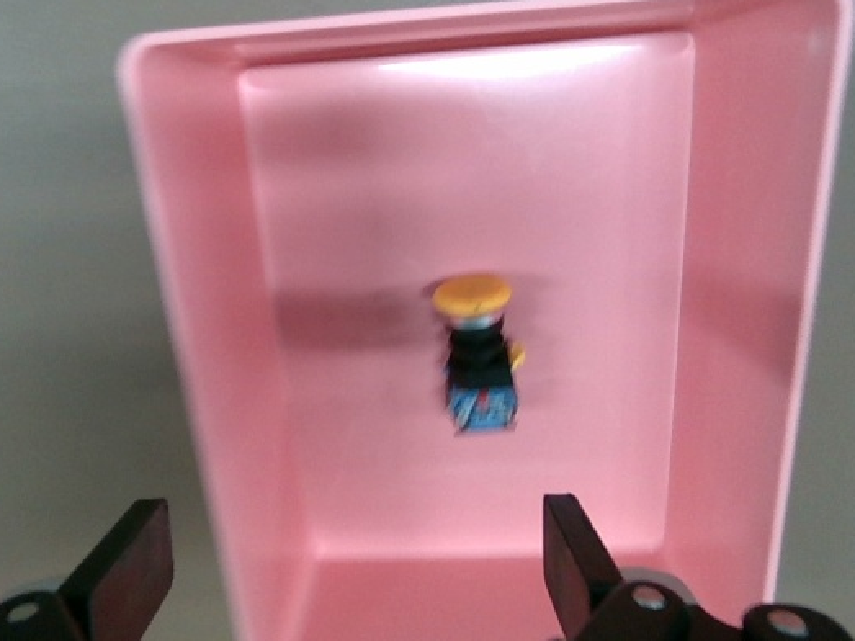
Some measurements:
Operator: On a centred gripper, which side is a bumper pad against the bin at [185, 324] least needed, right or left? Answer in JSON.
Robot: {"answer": "right"}
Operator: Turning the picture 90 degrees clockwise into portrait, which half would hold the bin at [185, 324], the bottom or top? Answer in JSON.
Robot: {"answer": "top"}
